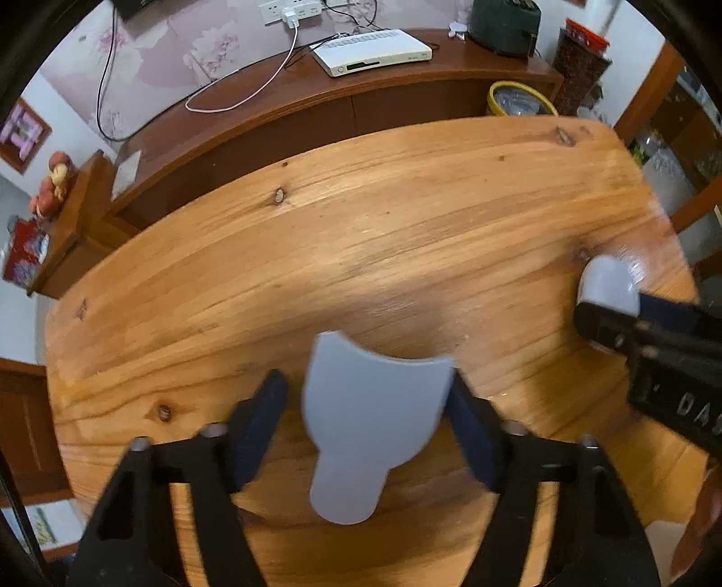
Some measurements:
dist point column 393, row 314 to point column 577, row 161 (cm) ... 19.2
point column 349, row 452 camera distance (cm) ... 9.7
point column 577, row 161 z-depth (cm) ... 14.5
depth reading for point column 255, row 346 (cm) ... 12.8
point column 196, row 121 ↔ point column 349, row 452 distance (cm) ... 91.7
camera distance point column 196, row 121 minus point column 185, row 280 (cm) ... 44.7
